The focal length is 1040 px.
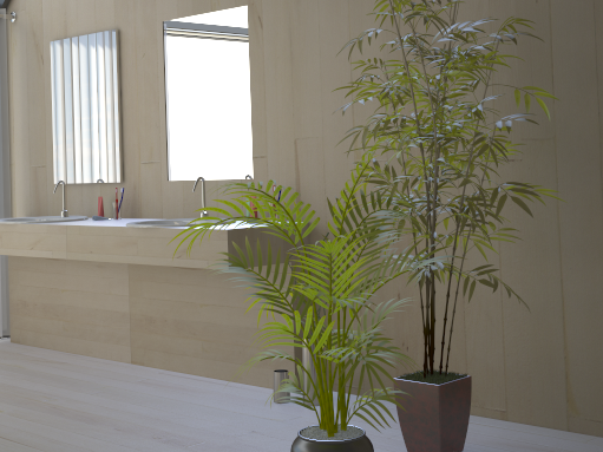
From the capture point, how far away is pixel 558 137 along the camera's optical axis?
13.3 feet

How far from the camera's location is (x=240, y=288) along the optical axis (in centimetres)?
508

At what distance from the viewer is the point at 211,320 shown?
17.2ft

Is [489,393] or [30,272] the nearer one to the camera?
[489,393]

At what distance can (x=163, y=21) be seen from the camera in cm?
555

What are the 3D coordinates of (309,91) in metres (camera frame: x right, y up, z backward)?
(0.04, 0.63, -4.87)

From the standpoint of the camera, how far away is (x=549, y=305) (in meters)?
4.12

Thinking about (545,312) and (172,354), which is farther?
(172,354)

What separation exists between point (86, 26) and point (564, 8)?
306 centimetres

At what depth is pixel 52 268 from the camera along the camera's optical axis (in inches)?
242

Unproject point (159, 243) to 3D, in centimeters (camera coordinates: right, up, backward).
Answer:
(-66, -8, -485)

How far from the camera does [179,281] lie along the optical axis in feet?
17.6

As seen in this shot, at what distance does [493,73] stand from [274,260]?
1.44m

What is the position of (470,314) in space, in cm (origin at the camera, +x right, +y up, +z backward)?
(69, -36, -437)

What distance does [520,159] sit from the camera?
164 inches

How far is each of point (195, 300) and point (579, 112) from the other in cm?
222

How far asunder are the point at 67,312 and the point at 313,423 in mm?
2254

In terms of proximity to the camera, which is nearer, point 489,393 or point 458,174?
point 458,174

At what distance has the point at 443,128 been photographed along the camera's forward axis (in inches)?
151

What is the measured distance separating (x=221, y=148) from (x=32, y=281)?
1.73 m

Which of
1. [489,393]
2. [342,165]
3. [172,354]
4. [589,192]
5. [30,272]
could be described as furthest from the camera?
[30,272]

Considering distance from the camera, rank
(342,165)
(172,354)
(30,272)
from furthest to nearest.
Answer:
(30,272) > (172,354) > (342,165)

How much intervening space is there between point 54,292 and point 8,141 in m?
1.07
